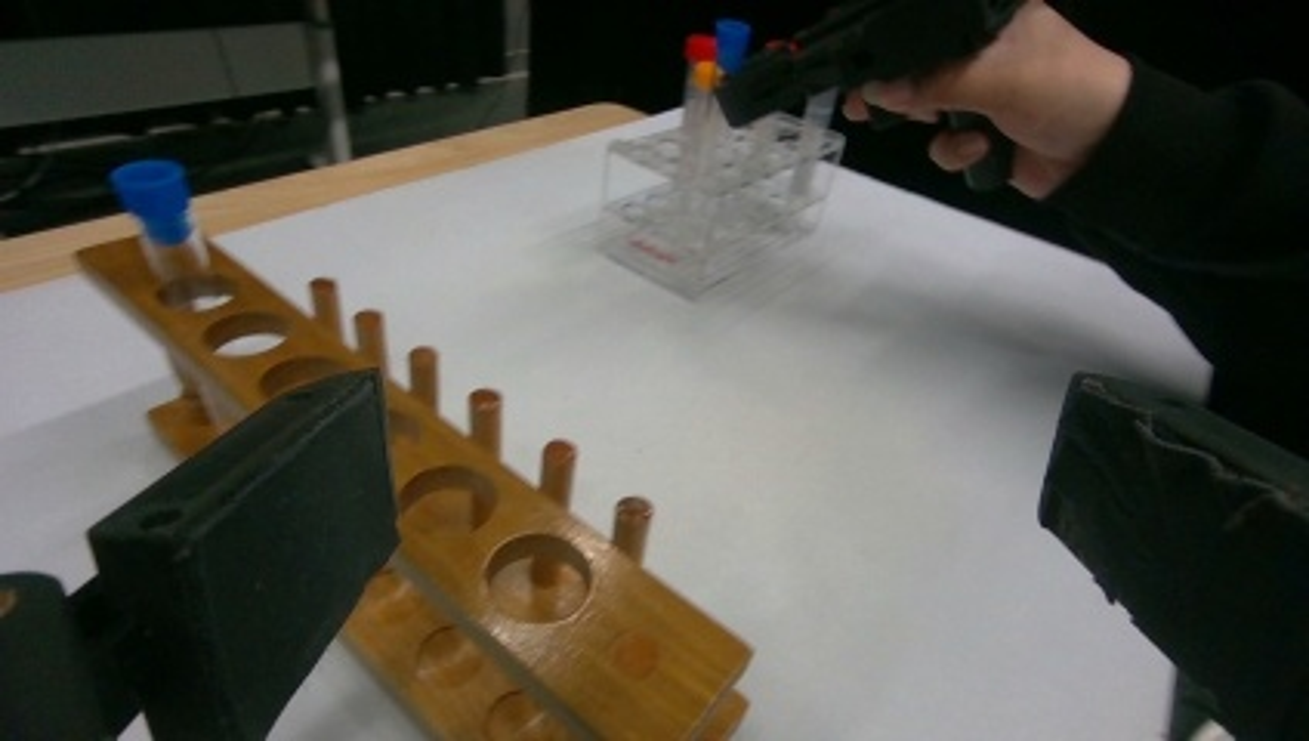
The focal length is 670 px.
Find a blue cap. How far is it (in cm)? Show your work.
Pixel: (146, 180)
Opposite edges: (149, 162), (149, 236)
Size in the image = 236 − 162 = 74 px
Real size ≈ 2.1 cm
Distance = focal length × real size ÷ size in the image = 670 × 2.1 ÷ 74 = 19.0 cm
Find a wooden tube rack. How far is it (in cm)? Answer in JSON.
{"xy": [526, 637], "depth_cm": 13.3}
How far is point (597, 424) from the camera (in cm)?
30.9
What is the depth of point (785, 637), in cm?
23.6
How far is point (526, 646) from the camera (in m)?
0.132
